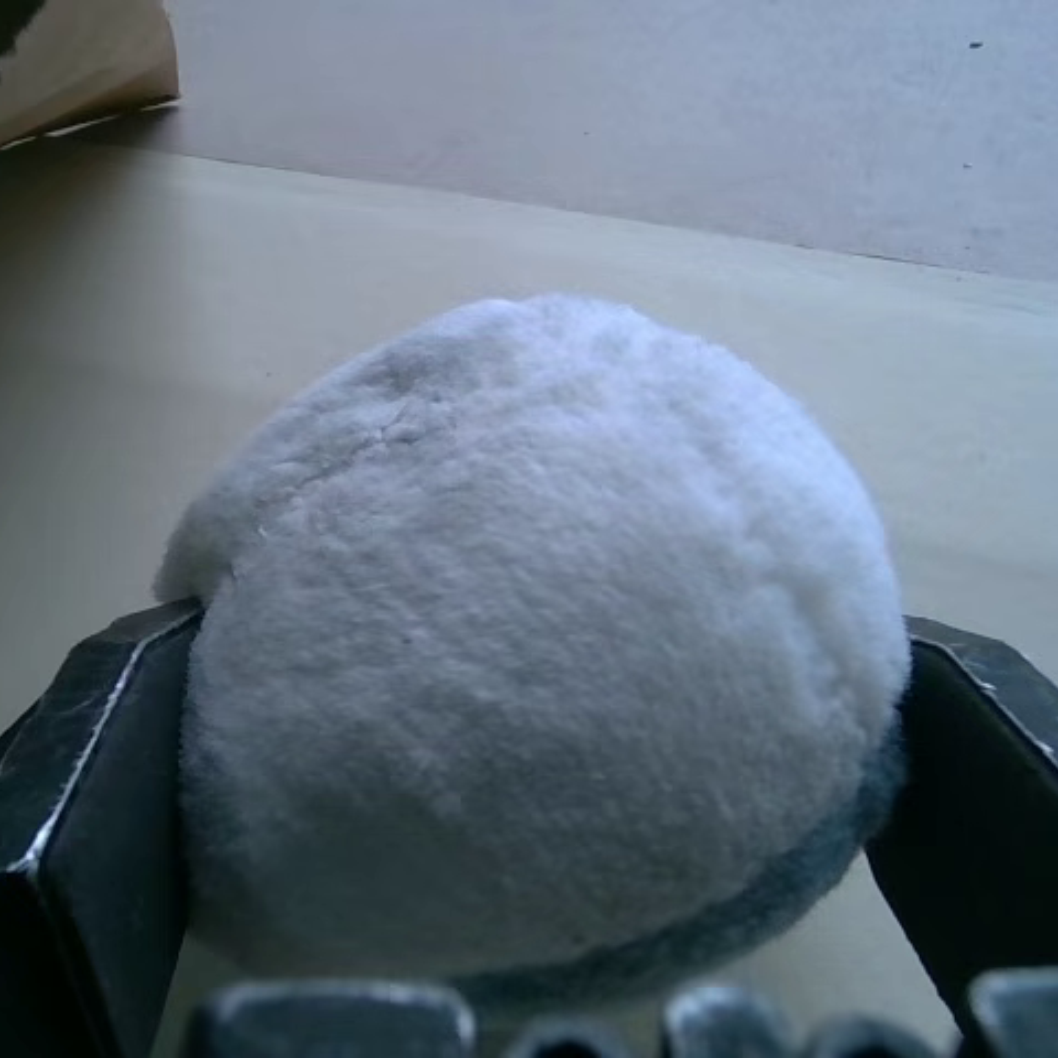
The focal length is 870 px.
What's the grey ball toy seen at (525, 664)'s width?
6.4 centimeters
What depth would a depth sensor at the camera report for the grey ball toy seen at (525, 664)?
6.5 centimeters
